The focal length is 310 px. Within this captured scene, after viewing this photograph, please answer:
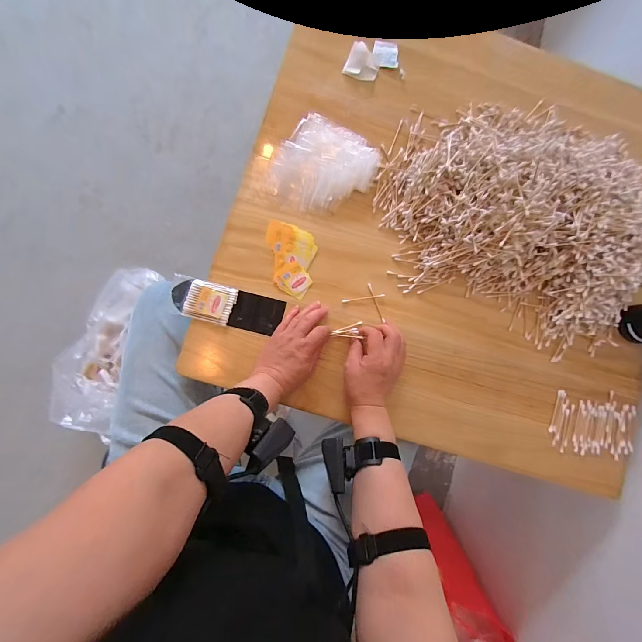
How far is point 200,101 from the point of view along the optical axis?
3.334ft

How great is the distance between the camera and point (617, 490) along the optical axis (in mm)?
515

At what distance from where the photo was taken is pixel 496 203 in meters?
0.47

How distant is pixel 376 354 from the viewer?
0.45 meters

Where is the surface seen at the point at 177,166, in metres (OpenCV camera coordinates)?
(-0.480, -0.519, 1.024)

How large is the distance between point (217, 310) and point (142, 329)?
0.448 feet

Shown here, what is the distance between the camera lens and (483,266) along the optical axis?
497mm

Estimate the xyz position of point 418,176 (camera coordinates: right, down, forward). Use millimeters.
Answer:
(160, -237, 500)

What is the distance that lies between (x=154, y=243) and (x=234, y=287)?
0.67m

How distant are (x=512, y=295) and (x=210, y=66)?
1.17 m

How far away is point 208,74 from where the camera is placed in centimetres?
101.6

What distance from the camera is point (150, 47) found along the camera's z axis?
1.00 m

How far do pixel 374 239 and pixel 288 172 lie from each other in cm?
18.2

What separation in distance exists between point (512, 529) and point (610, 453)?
0.37 metres

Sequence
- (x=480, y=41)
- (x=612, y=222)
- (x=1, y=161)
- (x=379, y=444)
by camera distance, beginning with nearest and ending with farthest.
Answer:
(x=379, y=444) < (x=612, y=222) < (x=480, y=41) < (x=1, y=161)

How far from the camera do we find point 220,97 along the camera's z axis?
3.367 feet

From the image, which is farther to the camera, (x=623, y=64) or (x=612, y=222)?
(x=623, y=64)

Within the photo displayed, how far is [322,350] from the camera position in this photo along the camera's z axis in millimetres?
500

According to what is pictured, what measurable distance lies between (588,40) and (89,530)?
4.803ft

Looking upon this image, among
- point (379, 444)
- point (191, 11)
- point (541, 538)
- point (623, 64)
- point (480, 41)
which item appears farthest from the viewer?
point (191, 11)

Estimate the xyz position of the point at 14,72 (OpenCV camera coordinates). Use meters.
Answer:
(-0.962, -0.780, 0.957)

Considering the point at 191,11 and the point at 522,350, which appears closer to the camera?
the point at 522,350

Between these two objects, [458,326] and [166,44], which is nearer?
[458,326]
